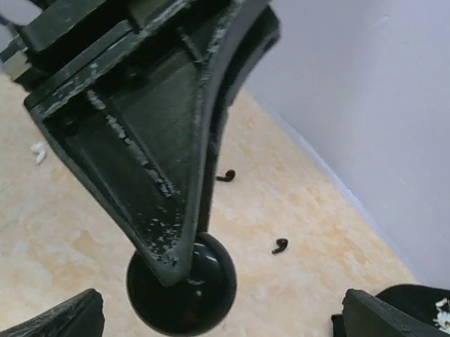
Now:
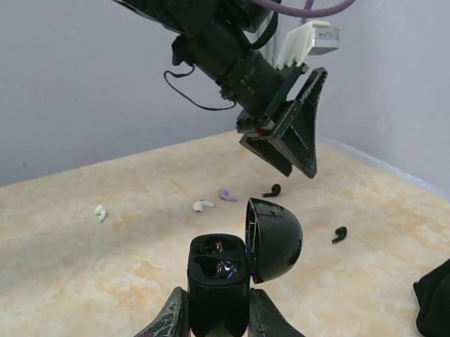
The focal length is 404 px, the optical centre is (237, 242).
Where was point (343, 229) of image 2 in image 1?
[284, 241]
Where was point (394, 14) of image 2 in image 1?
[394, 38]
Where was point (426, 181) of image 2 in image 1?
[362, 204]
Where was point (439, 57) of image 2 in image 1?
[417, 101]
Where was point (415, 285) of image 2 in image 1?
[333, 317]
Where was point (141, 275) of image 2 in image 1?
[79, 249]
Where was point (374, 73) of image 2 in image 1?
[354, 84]
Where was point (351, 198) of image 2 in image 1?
[296, 204]
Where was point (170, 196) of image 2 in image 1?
hidden
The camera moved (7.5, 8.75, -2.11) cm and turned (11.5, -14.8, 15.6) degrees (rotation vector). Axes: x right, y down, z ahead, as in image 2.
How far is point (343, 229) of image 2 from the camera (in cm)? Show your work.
In image 1: (284, 241)
Lens distortion: small
With the camera's turn undone = (284, 241) rotated by (-11.5, 14.8, -15.6) degrees = (406, 296)
Disparity in y = 296 - 229 = 67 px
Pixels from centre = 296 - 242 = 54 px
Depth = (focal length · move down - pixels from centre · move ahead) / disparity = (404 · 8.75 - 54 · (-2.11)) / 67 = (3535 - (-113.94)) / 67 = 3648.94 / 67 = 54.5 cm
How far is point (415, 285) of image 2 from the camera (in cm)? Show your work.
In image 1: (333, 317)
Lens distortion: small
With the camera's turn undone = (333, 317) rotated by (-11.5, 14.8, -15.6) degrees = (495, 368)
Disparity in y = 368 - 285 = 83 px
Pixels from centre = 368 - 242 = 126 px
Depth = (focal length · move down - pixels from centre · move ahead) / disparity = (404 · 8.75 - 126 · (-2.11)) / 83 = (3535 - (-265.86)) / 83 = 3800.86 / 83 = 45.8 cm
